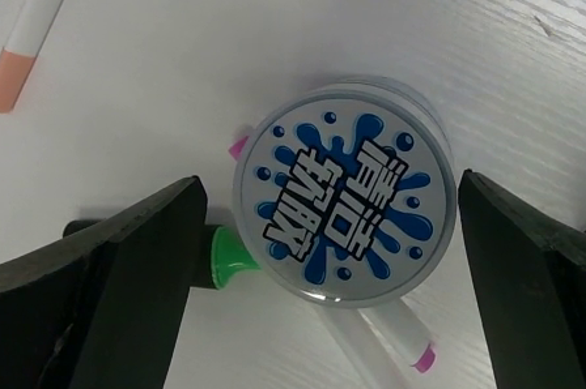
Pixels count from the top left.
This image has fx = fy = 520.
the round canister aperture needed: 7 cm
the round canister observed depth: 14 cm
